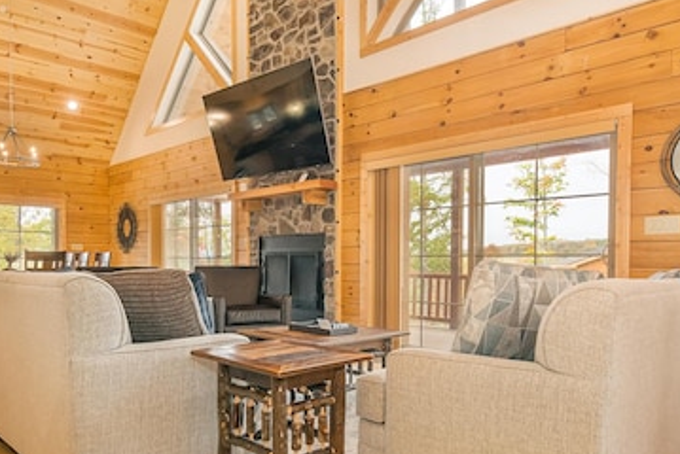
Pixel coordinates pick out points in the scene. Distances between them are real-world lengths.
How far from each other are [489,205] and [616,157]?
1.10 m

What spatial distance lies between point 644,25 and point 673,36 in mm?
186

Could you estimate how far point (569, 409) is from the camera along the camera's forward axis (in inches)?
55.6

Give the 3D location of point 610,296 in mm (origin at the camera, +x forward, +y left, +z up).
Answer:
(1383, -676, -176)

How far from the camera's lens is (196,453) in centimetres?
203

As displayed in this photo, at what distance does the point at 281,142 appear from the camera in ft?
17.8

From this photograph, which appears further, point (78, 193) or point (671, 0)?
point (78, 193)

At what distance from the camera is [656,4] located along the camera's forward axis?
342 centimetres

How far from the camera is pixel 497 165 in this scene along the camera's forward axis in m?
4.52

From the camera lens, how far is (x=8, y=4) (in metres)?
6.16

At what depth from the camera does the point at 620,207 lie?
3527mm

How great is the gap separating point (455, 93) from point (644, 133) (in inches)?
55.3

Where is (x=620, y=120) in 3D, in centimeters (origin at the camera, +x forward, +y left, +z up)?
(352, -175, 66)

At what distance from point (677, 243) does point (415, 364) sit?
93.8 inches

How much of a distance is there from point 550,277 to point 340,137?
3.61 meters

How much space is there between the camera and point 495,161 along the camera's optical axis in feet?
14.8

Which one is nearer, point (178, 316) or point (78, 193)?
point (178, 316)

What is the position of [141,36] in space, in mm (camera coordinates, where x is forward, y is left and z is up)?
(7360, 2677, 2539)

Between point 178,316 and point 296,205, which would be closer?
point 178,316

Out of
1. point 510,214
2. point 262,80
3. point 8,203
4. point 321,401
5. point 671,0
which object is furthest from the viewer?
point 8,203

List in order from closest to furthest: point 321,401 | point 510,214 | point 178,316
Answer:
point 321,401 < point 178,316 < point 510,214

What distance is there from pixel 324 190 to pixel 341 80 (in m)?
1.05

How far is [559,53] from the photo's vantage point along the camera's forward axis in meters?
3.80
